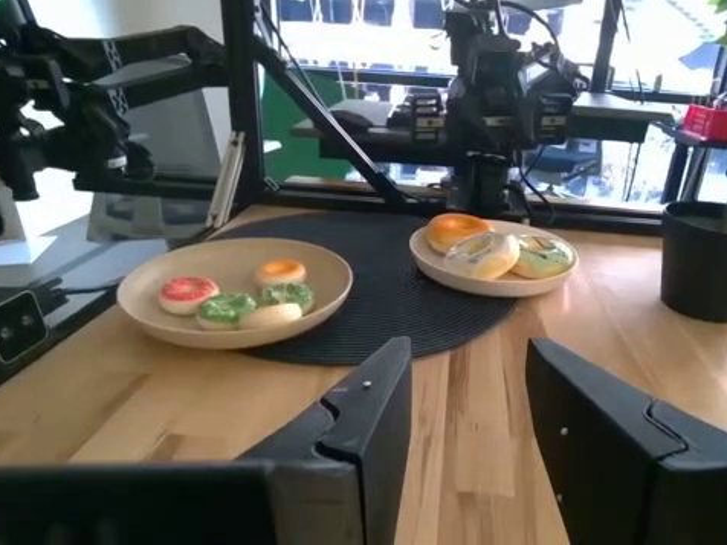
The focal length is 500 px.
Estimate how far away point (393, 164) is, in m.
1.03
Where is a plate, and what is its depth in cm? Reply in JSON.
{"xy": [226, 260], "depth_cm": 50.2}
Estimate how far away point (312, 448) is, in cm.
6.1
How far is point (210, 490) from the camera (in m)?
0.04
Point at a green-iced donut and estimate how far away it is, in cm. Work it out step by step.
Position in the image: (226, 307)
Edge pixels: (197, 312), (249, 312)
Span in the image = 249 - 197 = 52 px
Physical span ≈ 4.3 cm
Depth = focal length * physical span / span in the image = 500 * 4.3 / 52 = 41.3 cm
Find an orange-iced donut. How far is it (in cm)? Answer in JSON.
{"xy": [454, 226], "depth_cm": 59.3}
